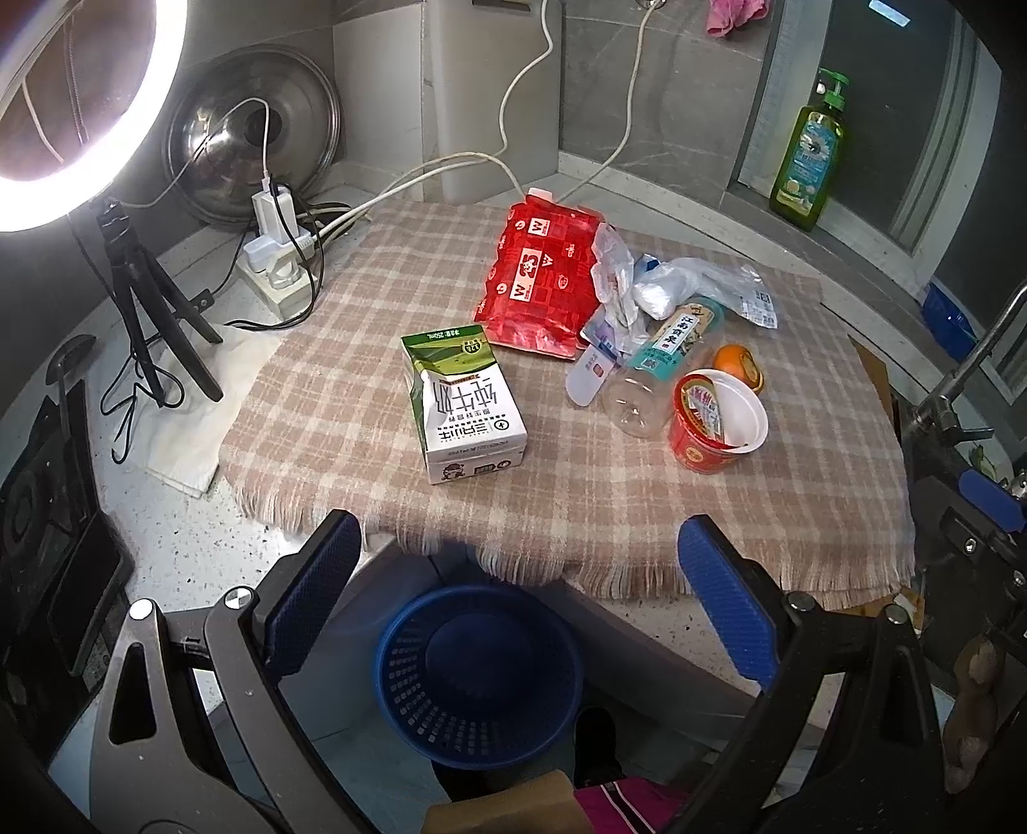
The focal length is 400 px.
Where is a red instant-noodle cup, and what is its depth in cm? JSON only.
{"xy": [719, 421], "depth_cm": 28.1}
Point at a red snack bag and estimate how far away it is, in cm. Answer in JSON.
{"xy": [540, 283], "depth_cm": 33.8}
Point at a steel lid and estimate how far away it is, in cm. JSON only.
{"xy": [251, 135], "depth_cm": 36.8}
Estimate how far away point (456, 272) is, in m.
0.41
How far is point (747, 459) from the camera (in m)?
0.28
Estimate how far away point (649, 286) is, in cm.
33.1
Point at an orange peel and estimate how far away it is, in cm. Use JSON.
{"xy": [739, 363], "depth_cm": 29.3}
